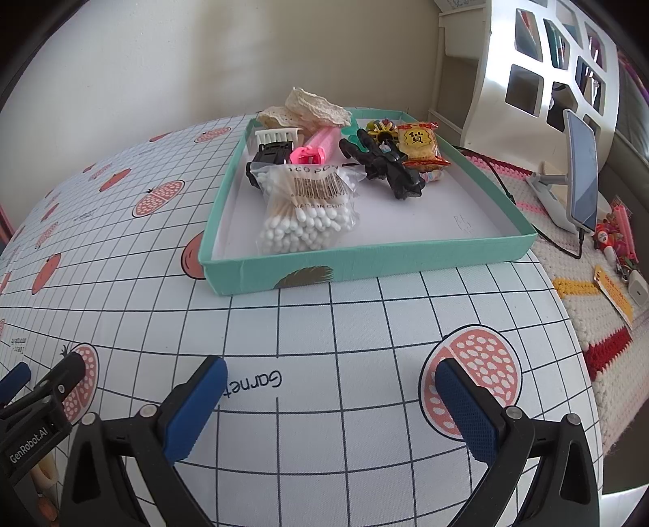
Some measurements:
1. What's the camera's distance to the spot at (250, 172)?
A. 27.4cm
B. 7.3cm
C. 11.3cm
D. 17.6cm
D
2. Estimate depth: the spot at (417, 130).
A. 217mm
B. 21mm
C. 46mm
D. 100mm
A
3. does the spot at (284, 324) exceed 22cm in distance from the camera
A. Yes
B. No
B
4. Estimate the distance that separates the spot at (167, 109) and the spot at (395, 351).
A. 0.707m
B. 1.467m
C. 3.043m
A
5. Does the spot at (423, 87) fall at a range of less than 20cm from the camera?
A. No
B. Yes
A
